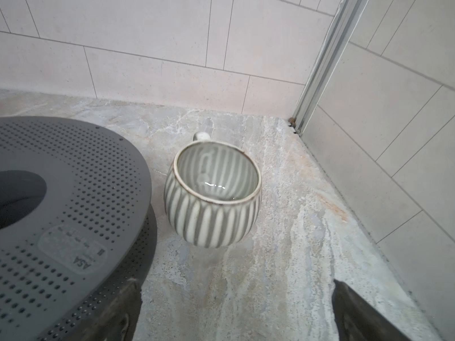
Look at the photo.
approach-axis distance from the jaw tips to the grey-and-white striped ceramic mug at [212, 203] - 70 mm
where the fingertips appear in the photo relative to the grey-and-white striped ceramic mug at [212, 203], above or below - below
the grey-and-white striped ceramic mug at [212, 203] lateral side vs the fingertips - left
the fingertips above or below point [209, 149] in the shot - below
